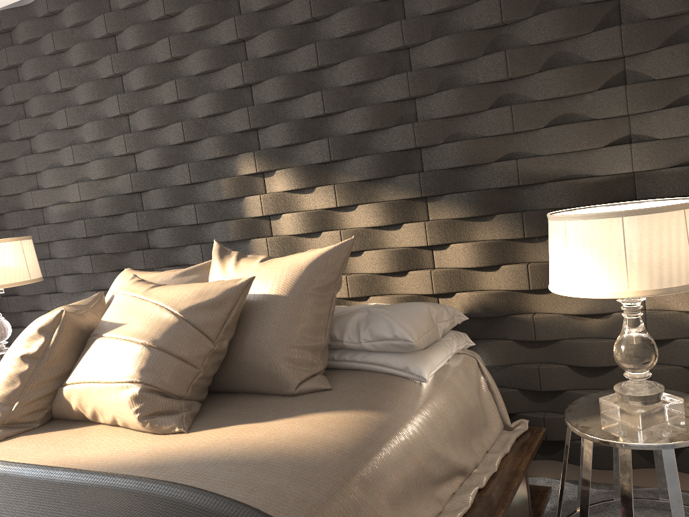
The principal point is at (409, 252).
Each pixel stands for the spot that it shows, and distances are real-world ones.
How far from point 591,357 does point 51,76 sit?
10.1ft

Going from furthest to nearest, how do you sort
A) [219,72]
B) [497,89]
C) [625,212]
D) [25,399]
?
1. [219,72]
2. [497,89]
3. [25,399]
4. [625,212]

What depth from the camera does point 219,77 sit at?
2761 mm

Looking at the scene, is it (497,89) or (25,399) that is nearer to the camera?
(25,399)

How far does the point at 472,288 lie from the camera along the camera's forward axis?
2384mm

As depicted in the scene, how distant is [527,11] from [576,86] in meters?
0.33

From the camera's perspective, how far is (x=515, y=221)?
2244 mm

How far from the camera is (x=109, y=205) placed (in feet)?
10.2

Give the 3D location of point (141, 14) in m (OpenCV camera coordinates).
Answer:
(-1.31, -1.17, 2.91)

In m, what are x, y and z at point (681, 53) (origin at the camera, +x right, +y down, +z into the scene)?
(0.89, -0.65, 1.94)

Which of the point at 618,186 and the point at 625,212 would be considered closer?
the point at 625,212

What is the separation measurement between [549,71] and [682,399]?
118 cm

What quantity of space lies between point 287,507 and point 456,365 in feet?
3.25

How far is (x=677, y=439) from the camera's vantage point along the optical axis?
1.59m

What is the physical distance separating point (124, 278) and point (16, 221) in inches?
61.5

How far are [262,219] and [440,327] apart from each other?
1053mm

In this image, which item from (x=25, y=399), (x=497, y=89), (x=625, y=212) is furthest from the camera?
(x=497, y=89)

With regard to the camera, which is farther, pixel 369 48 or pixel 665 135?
pixel 369 48

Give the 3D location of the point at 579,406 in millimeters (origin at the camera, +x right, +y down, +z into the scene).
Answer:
(544, 494, 1896)

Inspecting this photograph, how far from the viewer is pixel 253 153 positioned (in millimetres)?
2697

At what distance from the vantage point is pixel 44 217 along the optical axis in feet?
11.2

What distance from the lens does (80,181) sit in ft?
10.7

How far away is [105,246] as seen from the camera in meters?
3.20
